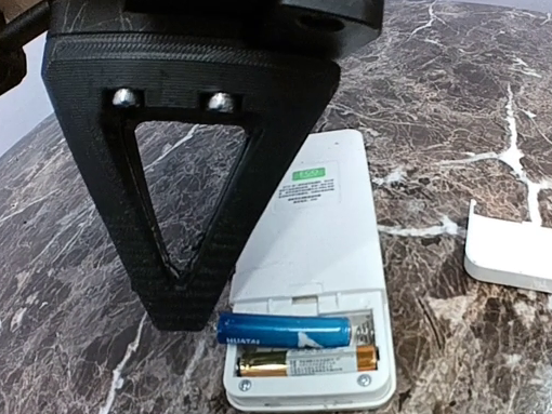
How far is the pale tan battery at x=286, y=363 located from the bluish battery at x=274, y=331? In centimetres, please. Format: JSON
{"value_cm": 1.1}
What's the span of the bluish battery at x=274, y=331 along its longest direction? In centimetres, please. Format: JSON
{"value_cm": 4.1}
